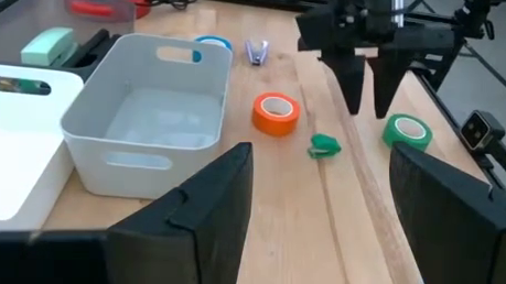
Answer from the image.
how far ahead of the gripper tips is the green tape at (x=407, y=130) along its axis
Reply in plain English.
Along the tool axis, the green tape at (x=407, y=130) sits beyond the tool tip by 13.3 inches.
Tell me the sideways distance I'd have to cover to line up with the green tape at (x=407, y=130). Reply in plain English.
The TCP must translate sideways to align with the green tape at (x=407, y=130), by 6.0 inches right.
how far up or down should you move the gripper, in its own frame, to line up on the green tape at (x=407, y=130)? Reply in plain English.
The gripper's vertical error to the green tape at (x=407, y=130), expressed in its own frame, is 6.2 inches down.
